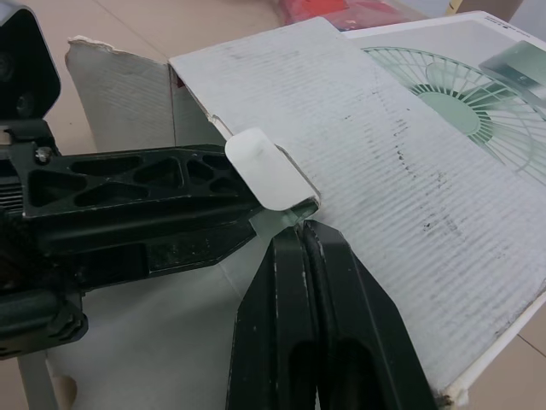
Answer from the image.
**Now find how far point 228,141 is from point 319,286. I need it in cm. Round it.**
Close to 6cm.

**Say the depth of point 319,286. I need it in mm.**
About 69mm from the camera.

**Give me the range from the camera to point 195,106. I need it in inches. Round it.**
I'd estimate 6in.

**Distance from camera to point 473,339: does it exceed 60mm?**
Yes.

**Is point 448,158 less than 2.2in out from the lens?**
No.

